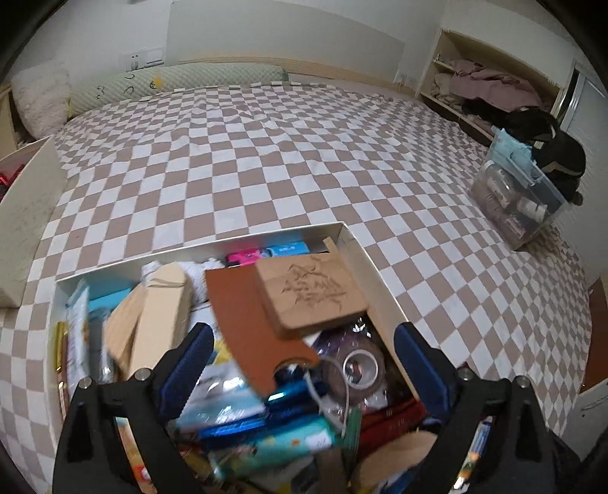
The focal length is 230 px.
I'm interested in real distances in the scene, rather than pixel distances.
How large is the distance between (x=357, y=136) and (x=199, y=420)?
0.596 metres

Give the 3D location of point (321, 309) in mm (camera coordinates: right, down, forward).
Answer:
(13, 33, 154)

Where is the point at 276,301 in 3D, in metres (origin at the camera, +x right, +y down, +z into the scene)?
(-0.016, 0.026, 0.146)

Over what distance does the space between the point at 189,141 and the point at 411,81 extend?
1.380 meters

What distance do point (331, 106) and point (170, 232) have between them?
0.642 metres

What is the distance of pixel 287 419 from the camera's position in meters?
0.121

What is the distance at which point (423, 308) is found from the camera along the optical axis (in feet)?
0.792

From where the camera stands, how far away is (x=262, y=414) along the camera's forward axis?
119 millimetres

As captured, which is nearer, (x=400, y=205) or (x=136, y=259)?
(x=136, y=259)

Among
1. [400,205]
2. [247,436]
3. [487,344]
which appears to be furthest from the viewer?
[400,205]

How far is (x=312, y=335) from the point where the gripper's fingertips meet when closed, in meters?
0.030

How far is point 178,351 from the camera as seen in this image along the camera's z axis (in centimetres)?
8.0

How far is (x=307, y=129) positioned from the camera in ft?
1.538

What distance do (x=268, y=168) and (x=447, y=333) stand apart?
341mm

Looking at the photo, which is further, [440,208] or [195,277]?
[440,208]

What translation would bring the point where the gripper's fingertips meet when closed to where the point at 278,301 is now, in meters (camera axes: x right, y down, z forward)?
(-0.015, -0.009, 0.017)

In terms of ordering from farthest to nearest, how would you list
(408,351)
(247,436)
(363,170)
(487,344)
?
(363,170) → (487,344) → (247,436) → (408,351)

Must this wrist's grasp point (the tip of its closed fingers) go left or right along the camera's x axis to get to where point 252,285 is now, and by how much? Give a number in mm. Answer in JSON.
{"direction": "left", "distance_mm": 36}

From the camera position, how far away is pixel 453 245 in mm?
326

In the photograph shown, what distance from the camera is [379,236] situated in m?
0.302

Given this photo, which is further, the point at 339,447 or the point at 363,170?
the point at 363,170

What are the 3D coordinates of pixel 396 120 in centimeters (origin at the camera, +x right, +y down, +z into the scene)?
(34.1, -50.1, 67.7)

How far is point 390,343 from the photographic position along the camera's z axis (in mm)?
160

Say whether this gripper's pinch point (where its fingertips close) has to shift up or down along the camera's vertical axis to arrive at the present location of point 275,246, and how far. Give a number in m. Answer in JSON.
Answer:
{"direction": "up", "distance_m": 0.048}

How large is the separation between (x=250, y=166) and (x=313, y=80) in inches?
31.46

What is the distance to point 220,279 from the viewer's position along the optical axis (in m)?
0.163

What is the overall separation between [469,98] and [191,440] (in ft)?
4.916
